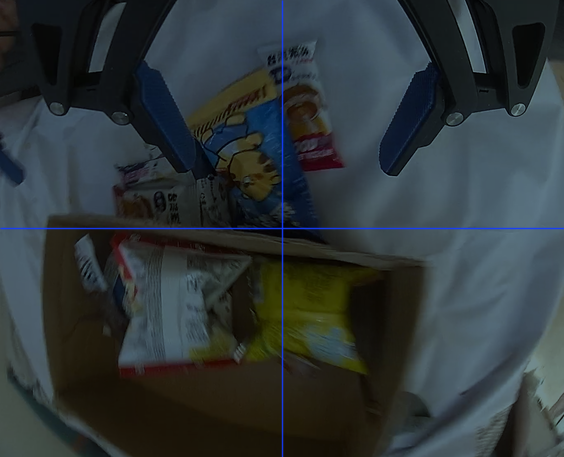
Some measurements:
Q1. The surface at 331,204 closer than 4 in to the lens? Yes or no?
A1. No.

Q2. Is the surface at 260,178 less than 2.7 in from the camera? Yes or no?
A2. No.

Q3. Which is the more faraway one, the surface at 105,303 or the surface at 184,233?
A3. Depth comparison of the surface at 105,303 and the surface at 184,233: the farther is the surface at 105,303.

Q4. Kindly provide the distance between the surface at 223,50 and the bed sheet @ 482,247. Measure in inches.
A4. The vector from the surface at 223,50 to the bed sheet @ 482,247 has a length of 10.0 in.

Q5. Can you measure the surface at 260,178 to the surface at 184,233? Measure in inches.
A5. The surface at 260,178 and the surface at 184,233 sit about 2.1 in from each other.

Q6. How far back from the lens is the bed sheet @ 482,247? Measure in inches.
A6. Along the camera's viewing axis, the bed sheet @ 482,247 is 5.9 in out.

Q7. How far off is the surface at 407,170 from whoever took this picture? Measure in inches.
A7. From the look of it, the surface at 407,170 is 6.1 in from the camera.

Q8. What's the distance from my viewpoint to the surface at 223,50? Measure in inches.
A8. The surface at 223,50 has a depth from the camera of 6.3 in.

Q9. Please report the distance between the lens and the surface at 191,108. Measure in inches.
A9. The picture puts the surface at 191,108 at a depth of 7.0 in.

